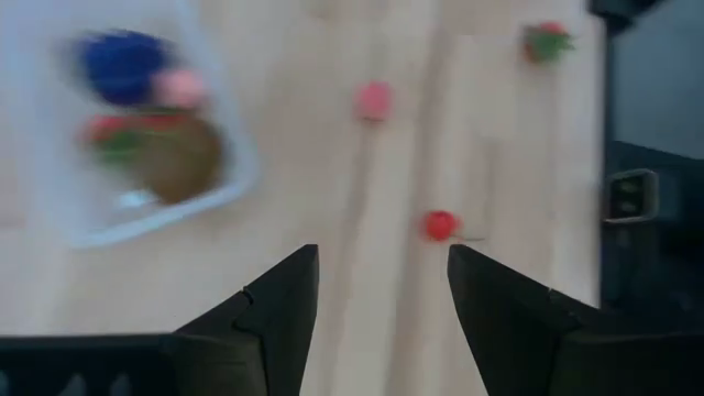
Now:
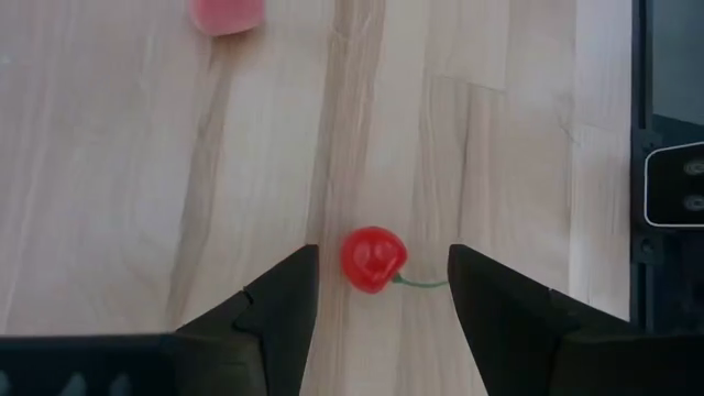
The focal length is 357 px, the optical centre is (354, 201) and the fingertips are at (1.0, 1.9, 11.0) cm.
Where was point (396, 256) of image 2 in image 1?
[455, 225]
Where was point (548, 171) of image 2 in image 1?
[541, 189]
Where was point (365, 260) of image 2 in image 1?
[436, 226]
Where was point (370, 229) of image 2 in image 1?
[440, 212]
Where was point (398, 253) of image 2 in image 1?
[456, 223]
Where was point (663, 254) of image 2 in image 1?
[627, 242]
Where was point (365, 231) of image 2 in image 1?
[437, 213]
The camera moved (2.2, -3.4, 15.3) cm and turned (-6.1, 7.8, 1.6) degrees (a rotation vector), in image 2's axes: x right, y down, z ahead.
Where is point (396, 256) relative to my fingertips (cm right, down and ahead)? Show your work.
Match in image 1: (455, 225)
Lens distortion: small
Without the rotation = (455, 225) rotated by (6.1, -7.8, -1.6) degrees = (404, 185)
Disparity in y = 185 - 256 = -71 px
Pixels from centre = 185 - 201 = -16 px
Depth = (focal length · move down - pixels from centre · move ahead) / disparity = (357 · (-3.4) - (-16) · 15.3) / (-71) = (-1213.8 - (-244.8)) / (-71) = -969 / (-71) = 13.6 cm
Right of the camera = (x - centre x) · depth / focal length = (396 - 354) · 13.6 / 357 = 1.6 cm
Down from the camera = (y - centre y) · depth / focal length = (256 - 201) · 13.6 / 357 = 2.1 cm
Offset = (right, down, depth) - fingertips = (1.6, 2.1, 13.6) - (1.0, 1.9, 11.0) = (0.6, 0.2, 2.6) cm
Between the fingers? no
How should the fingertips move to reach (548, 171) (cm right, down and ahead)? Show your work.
Match in image 1: (541, 189)
Lens distortion: small
Without the rotation = (541, 189) rotated by (6.1, -7.8, -1.6) degrees = (483, 148)
Disparity in x = 483 - 548 = -65 px
Pixels from centre = 483 - 354 = 129 px
Depth = (focal length · move right - pixels from centre · move ahead) / disparity = (357 · 2.2 - 129 · 15.3) / (-65) = (785.4 - 1973.7) / (-65) = -1188.3 / (-65) = 18.3 cm
Right of the camera = (x - centre x) · depth / focal length = (548 - 354) · 18.3 / 357 = 9.9 cm
Down from the camera = (y - centre y) · depth / focal length = (171 - 201) · 18.3 / 357 = -1.5 cm
Offset = (right, down, depth) - fingertips = (9.9, -1.5, 18.3) - (1.0, 1.9, 11.0) = (8.9, -3.4, 7.3) cm
Between the fingers? no
